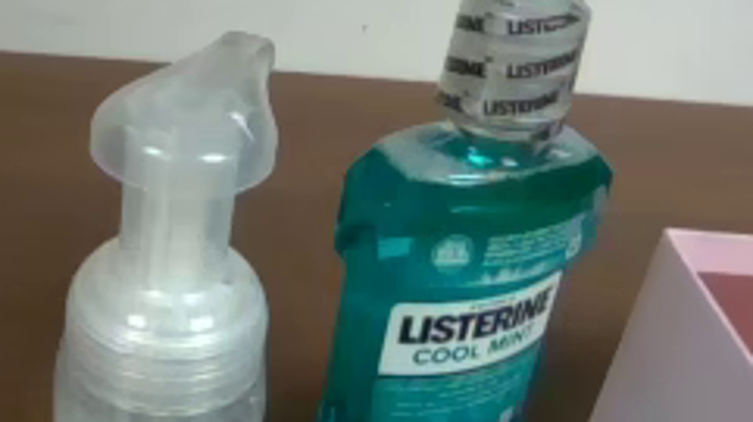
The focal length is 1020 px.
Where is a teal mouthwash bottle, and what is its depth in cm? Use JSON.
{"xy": [476, 189], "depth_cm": 24.7}
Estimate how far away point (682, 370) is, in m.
0.298
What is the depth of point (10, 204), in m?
0.468
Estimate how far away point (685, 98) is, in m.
0.655
